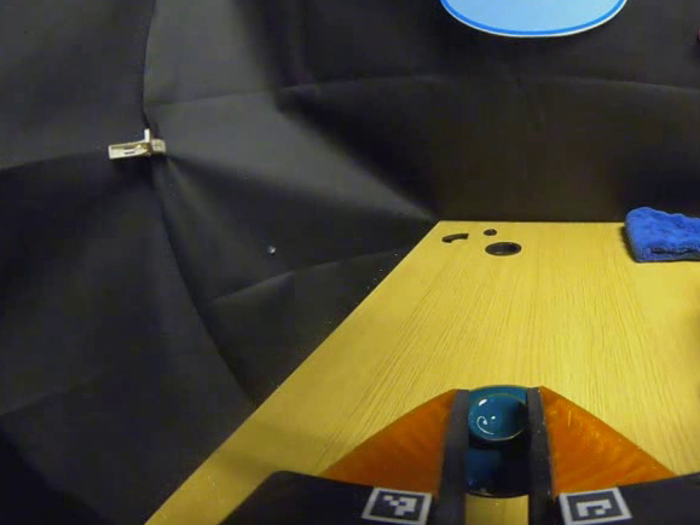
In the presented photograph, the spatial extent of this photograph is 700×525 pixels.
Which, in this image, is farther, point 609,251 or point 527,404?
point 609,251

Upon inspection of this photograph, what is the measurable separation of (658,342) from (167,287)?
2.071 feet

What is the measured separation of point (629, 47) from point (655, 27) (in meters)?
0.06

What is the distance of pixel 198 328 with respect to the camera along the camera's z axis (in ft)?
1.94

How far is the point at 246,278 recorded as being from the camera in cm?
65.7

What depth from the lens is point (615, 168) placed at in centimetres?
46.3

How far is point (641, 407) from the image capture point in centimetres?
20.0

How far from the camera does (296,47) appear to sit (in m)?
0.55

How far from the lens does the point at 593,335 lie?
297 millimetres

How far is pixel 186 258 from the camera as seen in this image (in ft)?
1.95

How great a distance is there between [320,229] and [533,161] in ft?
1.27

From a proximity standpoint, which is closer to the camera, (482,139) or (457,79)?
(457,79)

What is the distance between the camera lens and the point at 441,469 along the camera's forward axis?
9.3cm

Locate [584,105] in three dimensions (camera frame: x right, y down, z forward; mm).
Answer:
(323, -257, 428)

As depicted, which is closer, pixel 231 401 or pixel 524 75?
pixel 524 75

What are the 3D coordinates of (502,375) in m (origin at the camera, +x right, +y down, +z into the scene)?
(0.116, 0.108, 0.282)

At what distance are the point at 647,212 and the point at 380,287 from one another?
18.00 inches

